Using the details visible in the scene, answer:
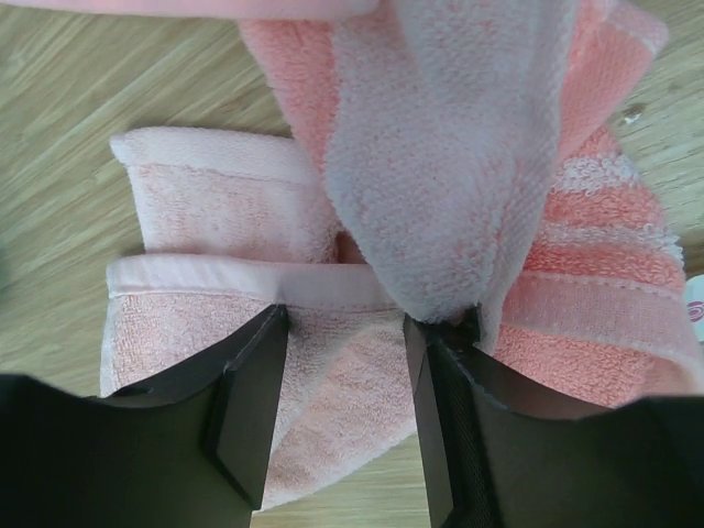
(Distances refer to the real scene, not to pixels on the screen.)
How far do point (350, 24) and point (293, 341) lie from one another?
0.103 metres

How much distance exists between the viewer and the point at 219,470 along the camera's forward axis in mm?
81

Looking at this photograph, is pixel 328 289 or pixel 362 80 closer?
pixel 362 80

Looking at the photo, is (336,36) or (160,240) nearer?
(336,36)

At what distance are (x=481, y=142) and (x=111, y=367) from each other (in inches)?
7.03

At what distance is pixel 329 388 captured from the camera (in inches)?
6.49

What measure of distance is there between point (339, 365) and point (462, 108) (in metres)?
0.098

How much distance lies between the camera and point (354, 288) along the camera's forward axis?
144 mm

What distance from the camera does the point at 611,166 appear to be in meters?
0.111

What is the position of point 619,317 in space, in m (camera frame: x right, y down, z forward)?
(0.072, 0.015, 0.116)

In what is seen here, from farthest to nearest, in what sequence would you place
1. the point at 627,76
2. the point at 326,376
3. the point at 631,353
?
the point at 326,376
the point at 631,353
the point at 627,76

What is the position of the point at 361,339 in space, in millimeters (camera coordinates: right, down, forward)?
(3, 27, 152)

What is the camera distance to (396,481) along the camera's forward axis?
0.192 metres

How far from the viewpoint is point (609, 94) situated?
0.340 ft

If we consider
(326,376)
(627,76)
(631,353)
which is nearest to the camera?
(627,76)

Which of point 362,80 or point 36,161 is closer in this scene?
point 362,80

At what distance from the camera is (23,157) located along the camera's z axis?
0.184 meters

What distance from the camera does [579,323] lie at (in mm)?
122

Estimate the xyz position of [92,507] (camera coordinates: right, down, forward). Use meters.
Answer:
(-0.028, 0.026, 0.046)

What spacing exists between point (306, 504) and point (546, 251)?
0.180 metres

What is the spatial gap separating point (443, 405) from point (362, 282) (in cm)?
5.9

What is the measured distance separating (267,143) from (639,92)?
10.6 centimetres

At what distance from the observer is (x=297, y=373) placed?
6.34 inches
